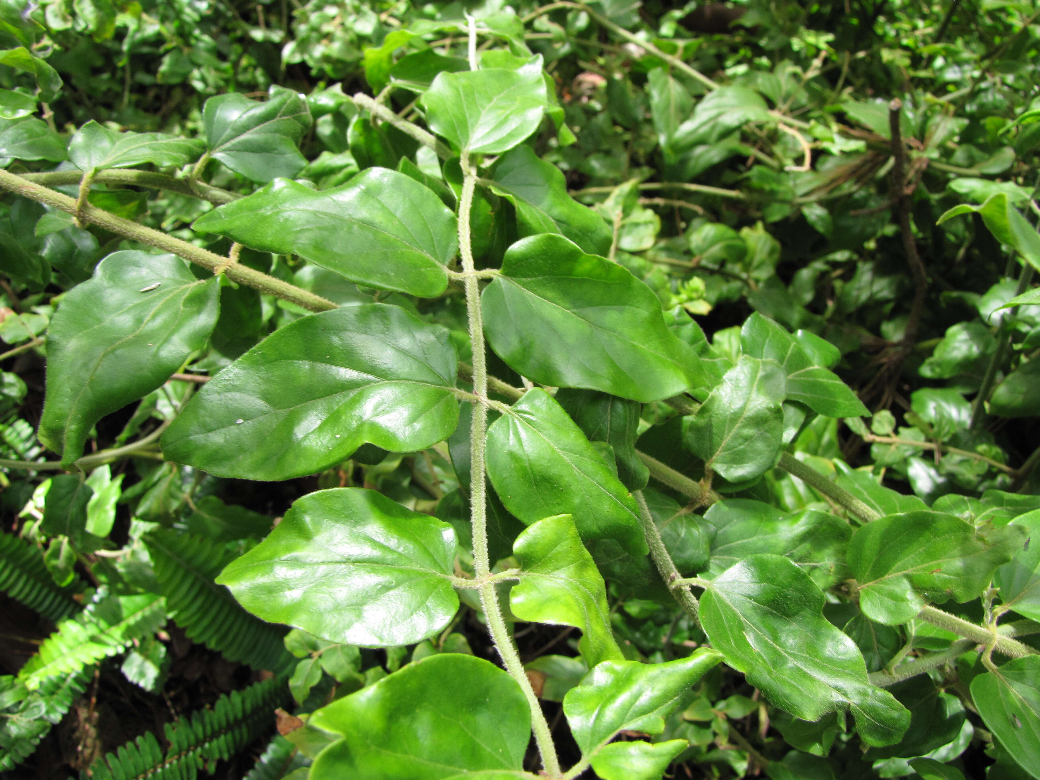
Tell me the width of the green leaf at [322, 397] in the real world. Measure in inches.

I'd say 1.4 inches.

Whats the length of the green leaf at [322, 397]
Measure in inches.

My estimate is 3.0 inches.

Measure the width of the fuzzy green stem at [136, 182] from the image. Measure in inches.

Looks like 0.2 inches.

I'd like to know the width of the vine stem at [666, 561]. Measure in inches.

Somewhere near 0.2 inches.

